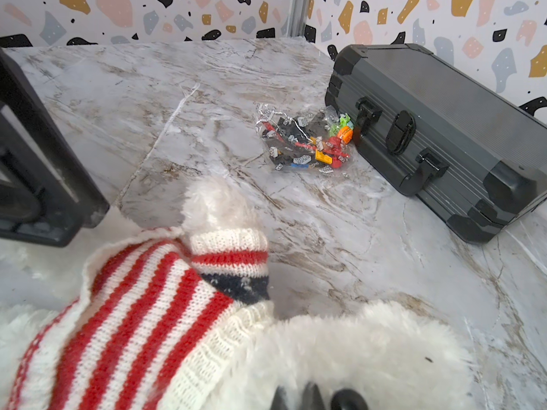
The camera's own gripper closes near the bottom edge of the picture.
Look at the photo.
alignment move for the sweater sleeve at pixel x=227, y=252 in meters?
0.034 m left, 0.011 m up.
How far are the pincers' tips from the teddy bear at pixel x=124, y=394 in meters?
0.077 m.
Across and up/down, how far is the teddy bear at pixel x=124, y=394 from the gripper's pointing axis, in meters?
0.071 m left, 0.023 m down.
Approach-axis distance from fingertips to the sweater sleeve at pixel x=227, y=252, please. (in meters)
0.071 m.
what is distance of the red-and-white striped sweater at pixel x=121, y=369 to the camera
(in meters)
0.124 m.
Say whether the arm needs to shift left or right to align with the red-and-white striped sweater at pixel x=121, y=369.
Left.
